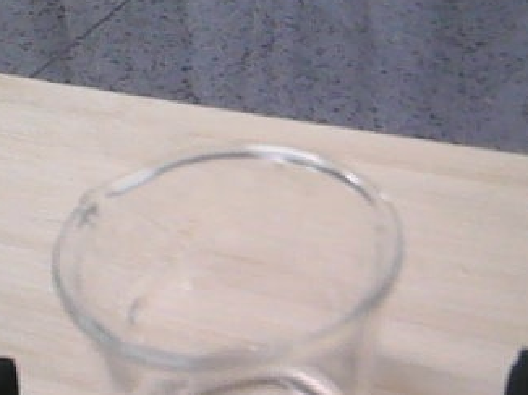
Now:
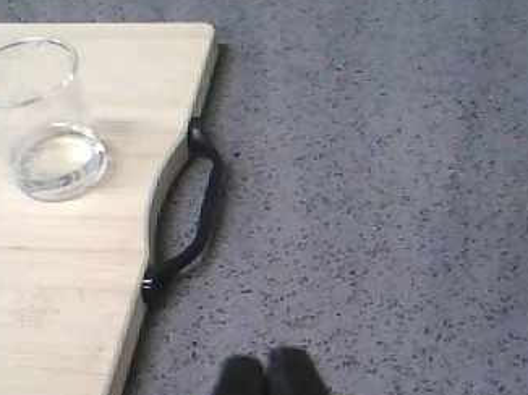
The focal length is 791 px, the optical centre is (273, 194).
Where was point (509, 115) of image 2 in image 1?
out of view
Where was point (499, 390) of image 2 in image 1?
out of view
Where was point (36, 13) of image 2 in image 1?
[225, 94]
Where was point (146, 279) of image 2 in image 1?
out of view
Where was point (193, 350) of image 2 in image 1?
out of view
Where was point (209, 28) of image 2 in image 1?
out of view
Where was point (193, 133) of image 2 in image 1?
out of view
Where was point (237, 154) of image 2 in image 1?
out of view
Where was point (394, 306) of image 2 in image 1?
out of view
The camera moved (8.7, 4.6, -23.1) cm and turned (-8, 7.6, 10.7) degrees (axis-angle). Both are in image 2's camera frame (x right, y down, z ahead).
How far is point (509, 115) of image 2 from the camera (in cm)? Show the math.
Match in image 1: out of view, so can't triangulate
Depth: about 40.9 cm
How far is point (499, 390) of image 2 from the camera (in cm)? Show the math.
Match in image 1: out of view, so can't triangulate
Depth: about 30.0 cm
